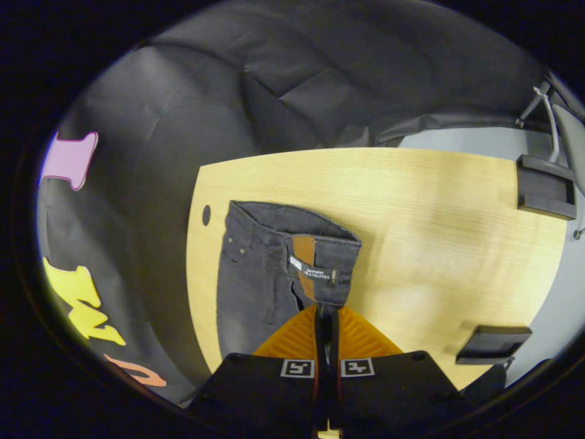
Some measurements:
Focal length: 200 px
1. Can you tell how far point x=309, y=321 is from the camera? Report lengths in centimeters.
Its depth is about 11.1 cm.
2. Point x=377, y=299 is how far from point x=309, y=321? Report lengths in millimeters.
Best guess: 107 mm.
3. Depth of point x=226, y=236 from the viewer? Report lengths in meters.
Its depth is about 0.358 m.
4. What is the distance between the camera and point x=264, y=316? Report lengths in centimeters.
Its depth is about 27.9 cm.
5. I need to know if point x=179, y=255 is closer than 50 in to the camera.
yes
